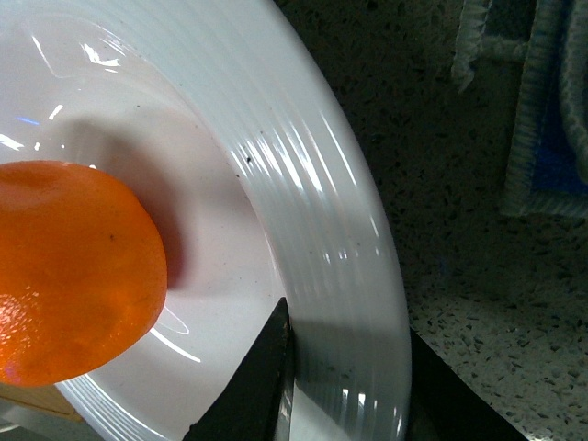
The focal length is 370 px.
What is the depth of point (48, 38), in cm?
10.5
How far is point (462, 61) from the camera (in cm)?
8.3
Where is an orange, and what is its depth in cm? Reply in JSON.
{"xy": [74, 277], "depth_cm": 9.7}
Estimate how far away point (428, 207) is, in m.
0.10
